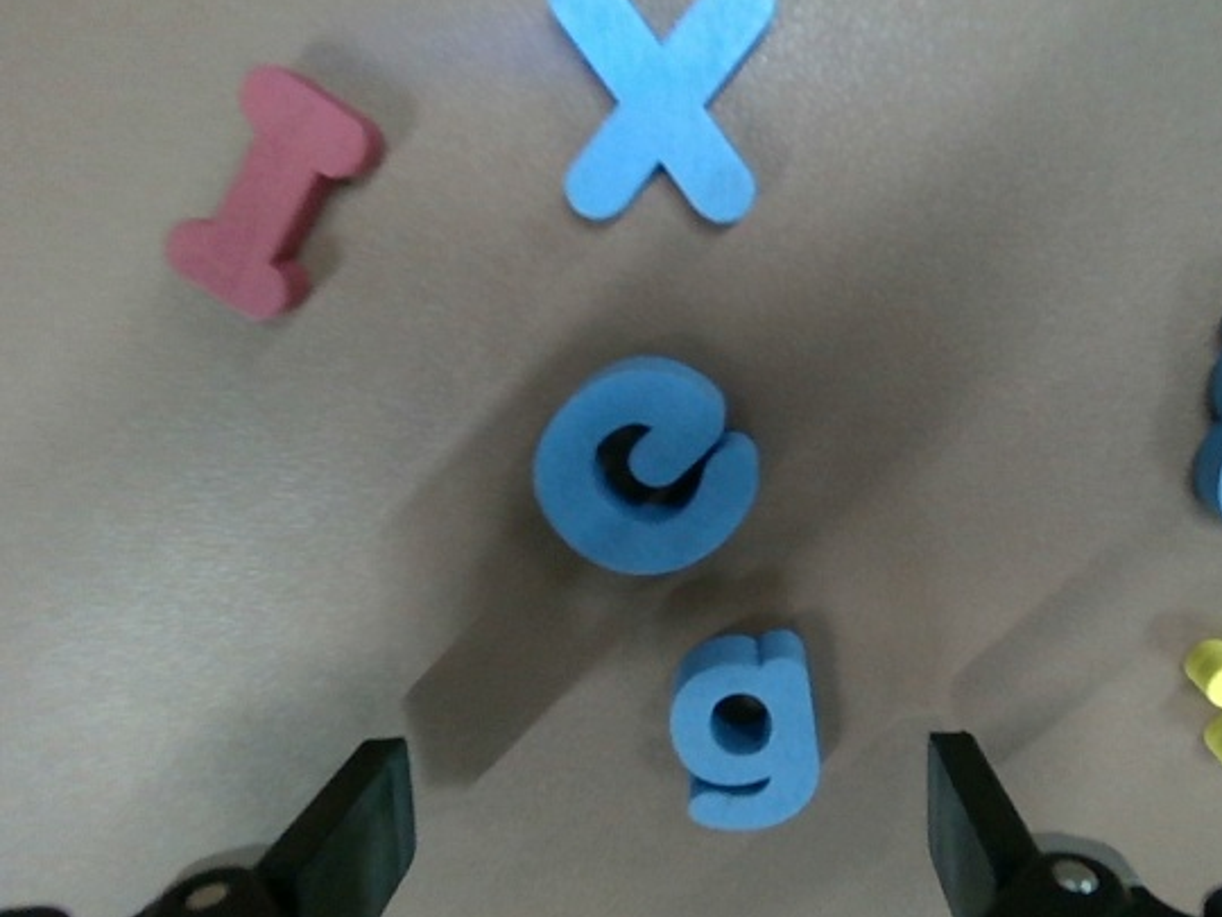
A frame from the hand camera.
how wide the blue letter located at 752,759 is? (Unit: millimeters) 24 millimeters
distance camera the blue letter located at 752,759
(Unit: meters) 0.15 meters
